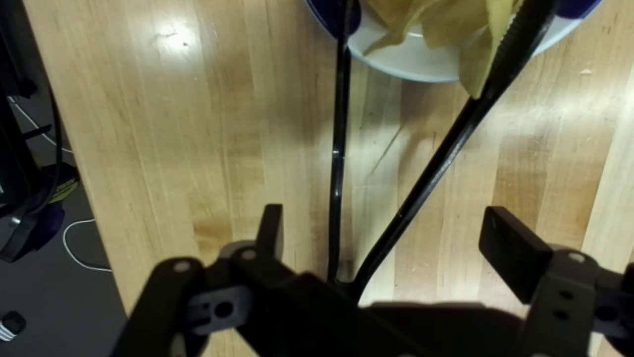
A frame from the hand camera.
The distance between the lens and the white plate located at x=421, y=64 is 16 centimeters.
The distance between the lens and the point at x=460, y=248 is 22 centimeters.
The distance between the lens and the point at x=548, y=306 is 9 centimeters.
The distance between the lens and the point at x=275, y=127 is 20 centimeters.
The distance between the lens and the point at x=191, y=238 is 24 centimeters.
The distance between the lens and the point at x=130, y=72 is 20 centimeters.
